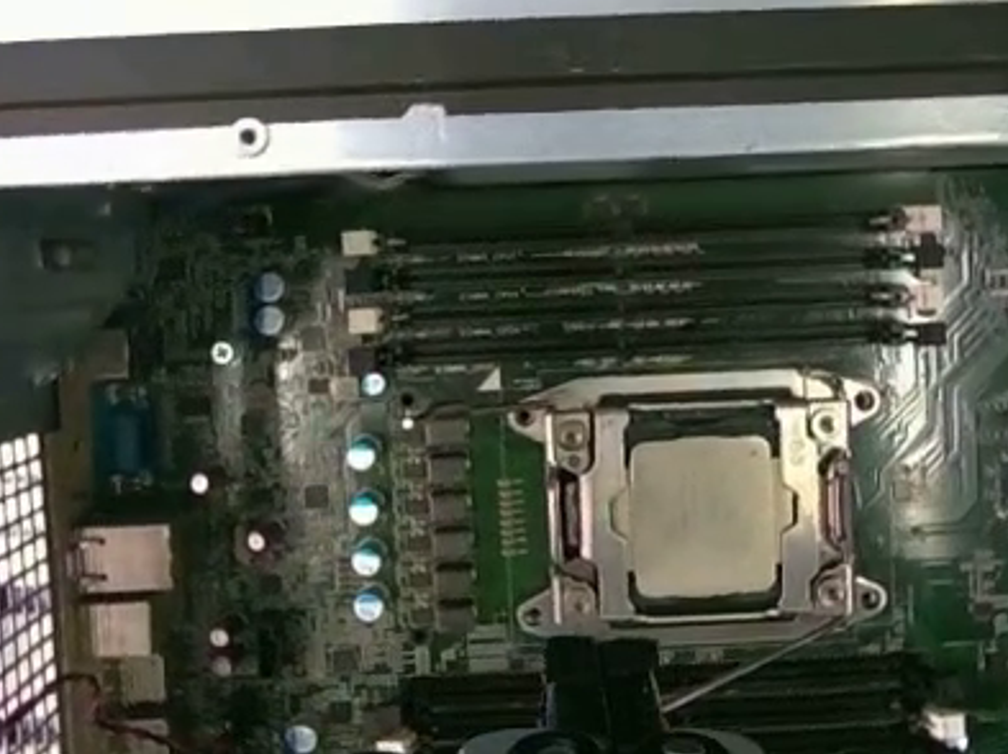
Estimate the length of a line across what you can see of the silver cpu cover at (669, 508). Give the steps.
True span: about 8.2 cm
Edge pixels: (551, 513), (850, 502)
Span in pixels = sqrt((850 - 551)^2 + (513 - 502)^2) = 299 px
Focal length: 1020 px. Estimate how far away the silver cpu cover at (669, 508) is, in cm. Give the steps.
Distance from the camera = focal length * true span / span in pixels = 1020 * 8.2 / 299 = 28.0 cm
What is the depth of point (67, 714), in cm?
24.7
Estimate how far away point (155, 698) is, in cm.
26.8
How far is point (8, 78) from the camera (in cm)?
13.0
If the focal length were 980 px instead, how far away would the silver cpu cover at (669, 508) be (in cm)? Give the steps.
Distance from the camera = focal length * true span / span in pixels = 980 * 8.2 / 299 = 26.9 cm
